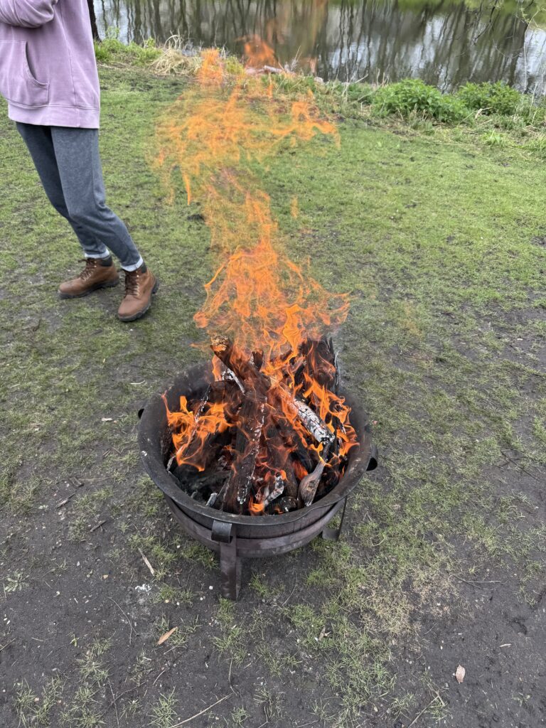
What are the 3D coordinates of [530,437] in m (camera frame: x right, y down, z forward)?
(1.62, 0.46, 2.95)

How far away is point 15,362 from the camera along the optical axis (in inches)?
122

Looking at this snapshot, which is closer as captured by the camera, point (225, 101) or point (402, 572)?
point (402, 572)

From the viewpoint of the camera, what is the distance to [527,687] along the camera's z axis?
6.23 feet

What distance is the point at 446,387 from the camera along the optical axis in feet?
10.7

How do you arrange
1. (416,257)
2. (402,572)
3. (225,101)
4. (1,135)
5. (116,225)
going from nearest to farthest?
(402,572) < (116,225) < (416,257) < (1,135) < (225,101)

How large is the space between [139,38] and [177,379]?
1301 cm

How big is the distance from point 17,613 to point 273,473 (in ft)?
4.07

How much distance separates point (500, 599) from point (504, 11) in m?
20.2

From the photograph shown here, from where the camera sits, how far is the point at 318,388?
2250mm

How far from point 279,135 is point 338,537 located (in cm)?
579

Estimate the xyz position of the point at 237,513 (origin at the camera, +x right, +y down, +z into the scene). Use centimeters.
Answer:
(-15, 62, 194)

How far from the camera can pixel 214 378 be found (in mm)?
2332

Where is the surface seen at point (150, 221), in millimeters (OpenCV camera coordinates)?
(-1221, -1419, 4672)

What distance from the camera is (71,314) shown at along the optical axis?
3.53 metres

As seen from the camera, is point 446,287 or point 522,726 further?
point 446,287

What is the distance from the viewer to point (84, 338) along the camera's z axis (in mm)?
3348

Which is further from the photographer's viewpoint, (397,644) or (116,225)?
(116,225)

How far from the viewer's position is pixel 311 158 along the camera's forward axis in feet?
20.0

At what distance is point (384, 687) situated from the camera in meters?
1.87

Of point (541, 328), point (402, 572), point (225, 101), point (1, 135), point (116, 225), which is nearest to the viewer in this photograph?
point (402, 572)

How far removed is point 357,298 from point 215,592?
2.62 metres

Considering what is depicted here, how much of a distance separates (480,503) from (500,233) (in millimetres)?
3485
